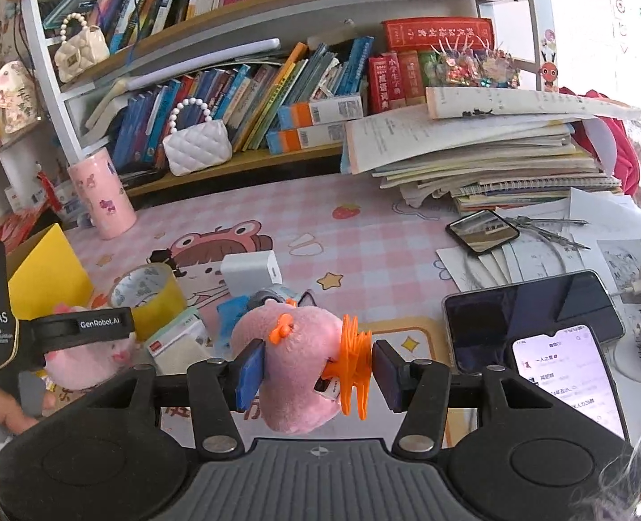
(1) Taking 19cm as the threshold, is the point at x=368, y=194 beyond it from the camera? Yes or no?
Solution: Yes
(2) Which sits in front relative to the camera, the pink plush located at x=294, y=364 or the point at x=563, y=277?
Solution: The pink plush located at x=294, y=364
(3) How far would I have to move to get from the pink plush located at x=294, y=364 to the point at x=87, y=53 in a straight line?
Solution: 69.3cm
